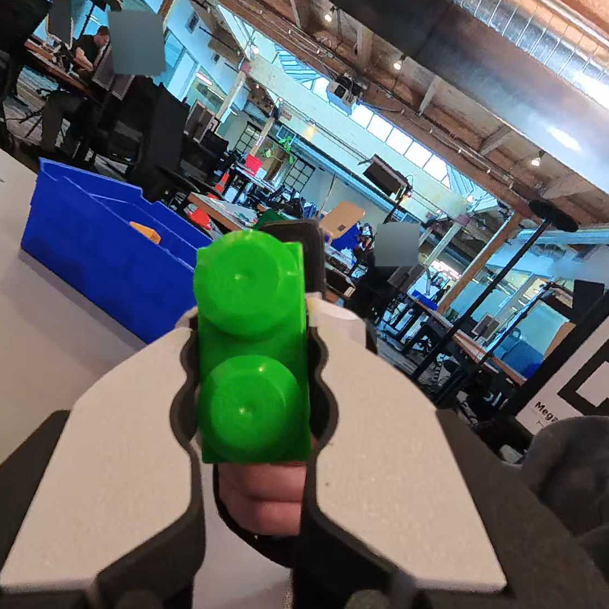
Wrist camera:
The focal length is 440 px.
**Question:** Can you tell how far the green two-stud plastic block at (x=249, y=361) is from the camera (centimetres)?
**Answer:** ~11.0 cm

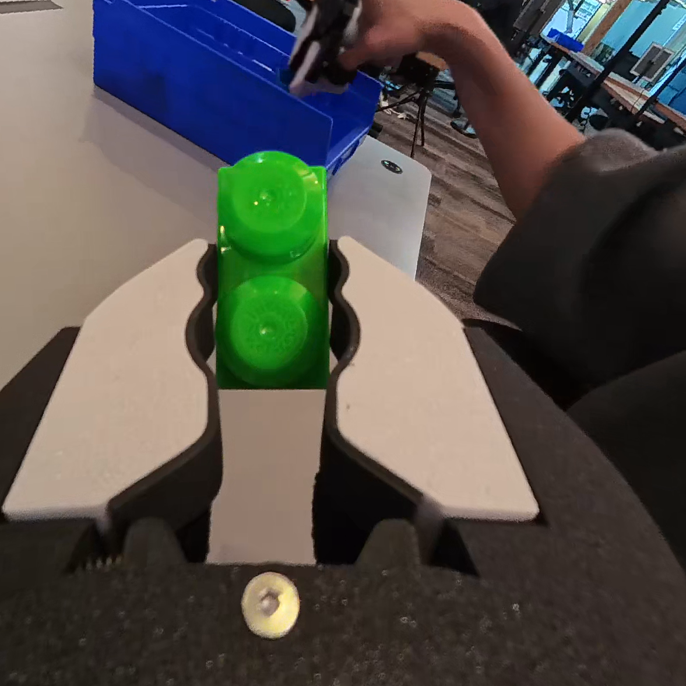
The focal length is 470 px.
**Question:** Can you tell how far the green two-stud block at (x=270, y=276) is from the camera (centimetres)?
**Answer:** ~11.7 cm

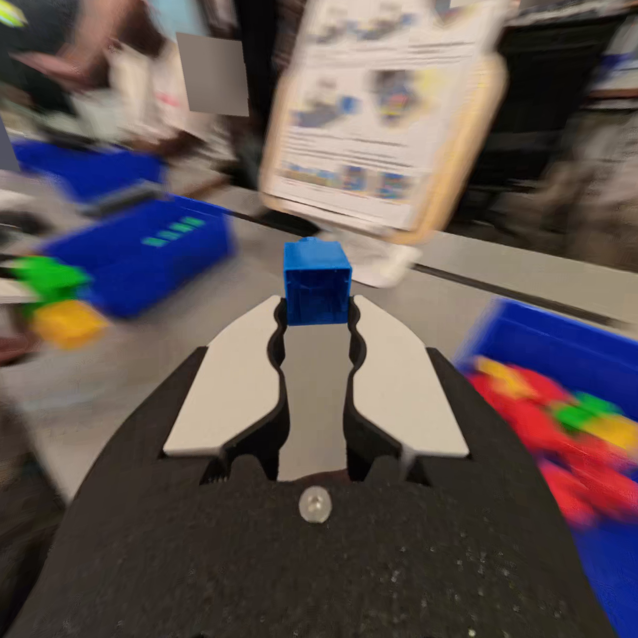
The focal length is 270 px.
**Question:** Can you tell how far the blue block at (x=316, y=283) is from the camera (centimetres)?
**Answer:** ~13.3 cm

